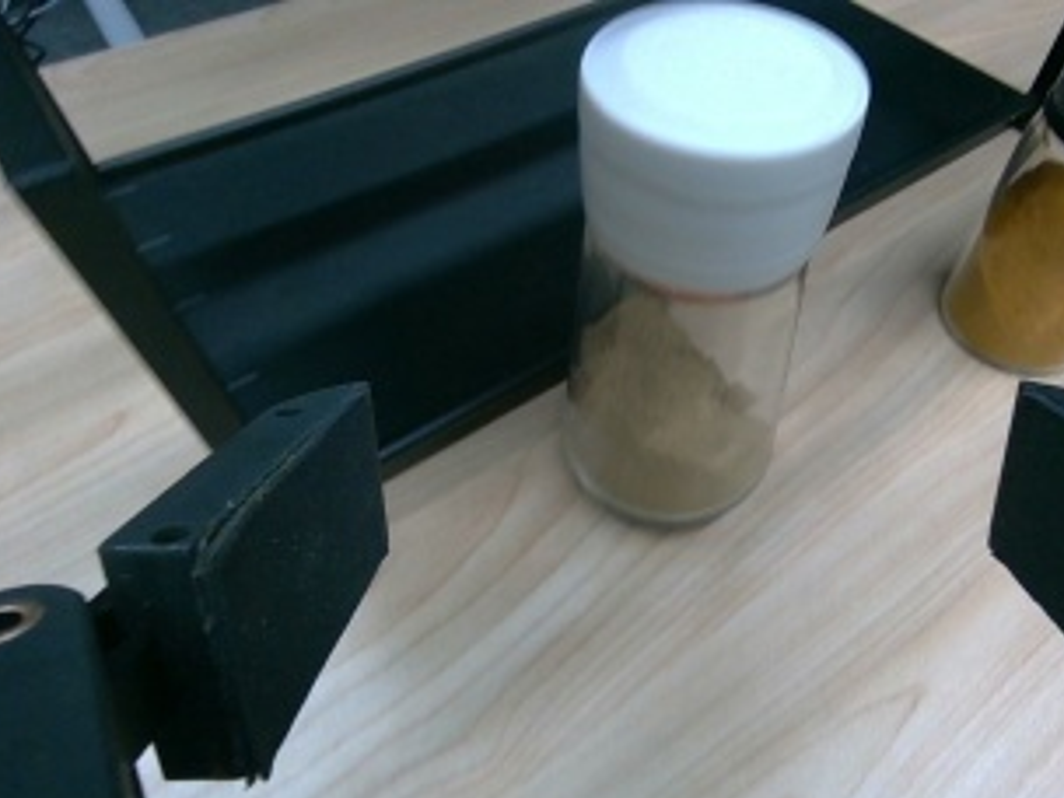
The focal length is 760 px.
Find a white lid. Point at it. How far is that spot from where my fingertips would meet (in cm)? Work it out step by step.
Where the fingertips would meet: pixel (698, 464), depth ~ 11.2 cm
White lid: pixel (719, 82), depth ~ 14.6 cm
Forward = object depth - fingertip depth = 14.6 - 11.2 = 3.4 cm
Right of the fingertips ~ 0.7 cm
Down from the fingertips ~ -7.2 cm
Straight-line distance = sqrt(forward**2 + right**2 + down**2) = sqrt(3.4**2 + 0.7**2 + (-7.2)**2) = 8.0 cm
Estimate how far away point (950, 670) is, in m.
0.20
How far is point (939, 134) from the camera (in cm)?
35.7
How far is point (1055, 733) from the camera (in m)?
0.20
